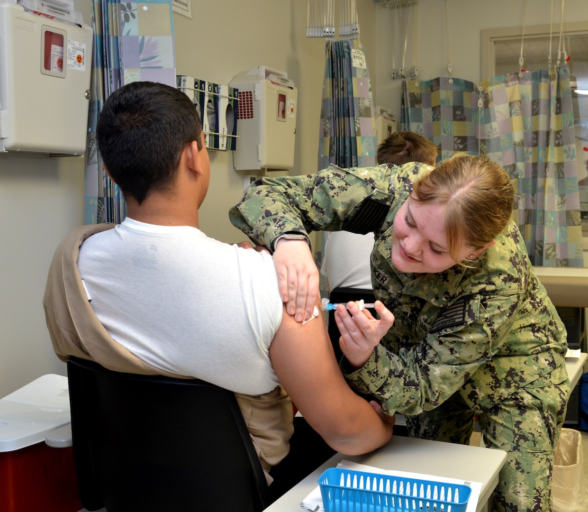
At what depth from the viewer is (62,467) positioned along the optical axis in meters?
1.39

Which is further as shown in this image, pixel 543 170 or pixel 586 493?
pixel 543 170

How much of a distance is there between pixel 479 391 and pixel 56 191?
4.66 feet

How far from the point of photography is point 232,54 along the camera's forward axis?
2.84 metres

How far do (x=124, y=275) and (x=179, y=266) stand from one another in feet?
0.38

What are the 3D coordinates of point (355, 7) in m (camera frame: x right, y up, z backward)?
(0.36, 1.45, -3.37)

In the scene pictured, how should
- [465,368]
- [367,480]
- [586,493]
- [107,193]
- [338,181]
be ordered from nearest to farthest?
[367,480] < [465,368] < [338,181] < [107,193] < [586,493]

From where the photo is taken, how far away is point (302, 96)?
11.7 feet

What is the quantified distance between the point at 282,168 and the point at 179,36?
2.65 ft

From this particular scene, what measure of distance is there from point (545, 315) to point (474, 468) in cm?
46

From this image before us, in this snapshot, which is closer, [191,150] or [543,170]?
[191,150]

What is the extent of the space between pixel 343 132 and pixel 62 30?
1.79m

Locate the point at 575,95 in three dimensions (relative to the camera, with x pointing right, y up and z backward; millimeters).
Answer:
(1951, 1110, -3977)

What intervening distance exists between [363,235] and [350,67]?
1229 mm

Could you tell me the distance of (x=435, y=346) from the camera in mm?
1162

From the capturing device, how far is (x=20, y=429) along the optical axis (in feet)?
4.24

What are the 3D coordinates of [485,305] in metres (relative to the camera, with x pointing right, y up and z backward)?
(0.38, -0.10, -1.15)

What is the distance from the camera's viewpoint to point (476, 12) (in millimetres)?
4234

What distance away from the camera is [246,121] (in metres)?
2.74

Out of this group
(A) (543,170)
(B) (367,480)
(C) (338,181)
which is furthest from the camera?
(A) (543,170)

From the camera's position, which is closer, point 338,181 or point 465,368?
point 465,368

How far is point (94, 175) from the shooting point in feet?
5.90

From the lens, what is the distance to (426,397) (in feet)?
3.80
